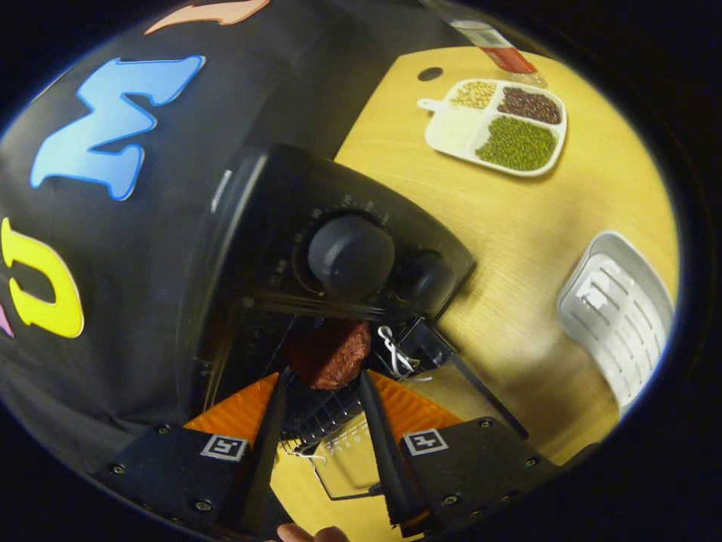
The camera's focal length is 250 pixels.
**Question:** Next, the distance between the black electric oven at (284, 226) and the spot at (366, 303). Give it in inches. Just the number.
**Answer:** 2.9

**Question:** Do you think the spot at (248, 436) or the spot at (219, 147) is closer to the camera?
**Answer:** spot at (248, 436)

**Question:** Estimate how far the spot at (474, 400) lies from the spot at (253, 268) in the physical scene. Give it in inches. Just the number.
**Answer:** 7.1

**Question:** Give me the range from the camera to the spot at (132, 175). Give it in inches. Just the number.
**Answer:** 9.3

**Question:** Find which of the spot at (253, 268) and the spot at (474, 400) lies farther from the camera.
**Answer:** spot at (474, 400)

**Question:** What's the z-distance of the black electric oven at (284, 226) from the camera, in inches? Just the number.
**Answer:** 3.3

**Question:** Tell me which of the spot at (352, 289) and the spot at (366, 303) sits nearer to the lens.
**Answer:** spot at (352, 289)

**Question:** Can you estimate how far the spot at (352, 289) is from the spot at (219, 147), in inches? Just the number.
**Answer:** 15.0

